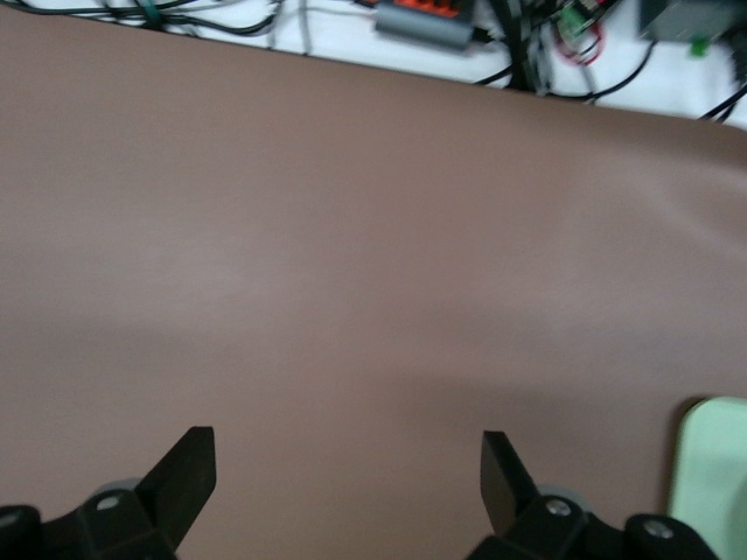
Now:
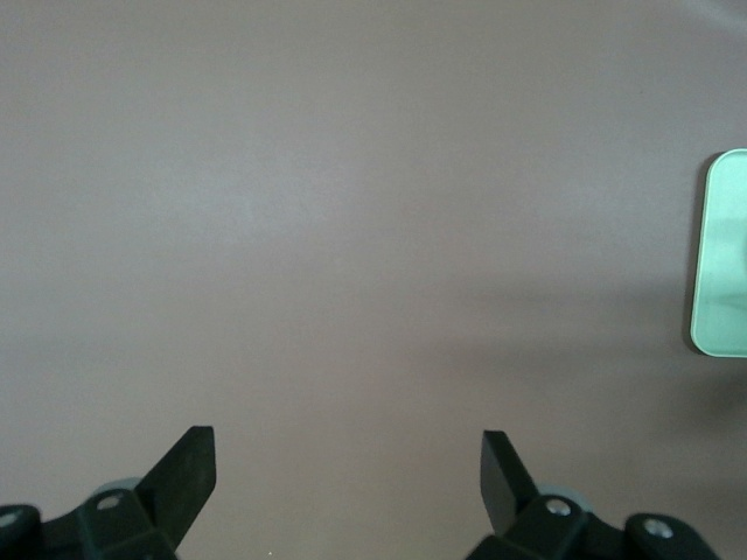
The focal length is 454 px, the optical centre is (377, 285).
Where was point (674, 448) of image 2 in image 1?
out of view
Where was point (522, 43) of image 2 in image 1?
[460, 220]
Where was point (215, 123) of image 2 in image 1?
[33, 266]
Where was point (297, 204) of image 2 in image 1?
[129, 393]
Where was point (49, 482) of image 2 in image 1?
out of view
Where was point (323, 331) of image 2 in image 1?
out of view
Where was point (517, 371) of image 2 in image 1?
out of view
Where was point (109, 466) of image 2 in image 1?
out of view
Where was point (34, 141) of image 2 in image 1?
out of view
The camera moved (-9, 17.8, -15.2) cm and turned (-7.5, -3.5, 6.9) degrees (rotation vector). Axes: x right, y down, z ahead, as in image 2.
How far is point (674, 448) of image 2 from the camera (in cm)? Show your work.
Match in image 1: out of view, so can't triangulate
Depth by eye ≈ 61.0 cm
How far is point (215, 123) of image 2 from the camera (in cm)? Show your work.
Match in image 1: (33, 266)
Lens distortion: small
With the camera's turn undone = (33, 266) rotated by (7.5, 3.5, -6.9) degrees = (69, 247)
Disparity in x = 69 − 215 = -146 px
Pixels from centre = 69 − 377 = -308 px
Depth = (focal length × move right − pixels from centre × move ahead) / disparity = (454 × (-9) − (-308) × (-15.2)) / (-146) = (-4086 − 4681.6) / (-146) = -8767.6 / (-146) = 60.1 cm
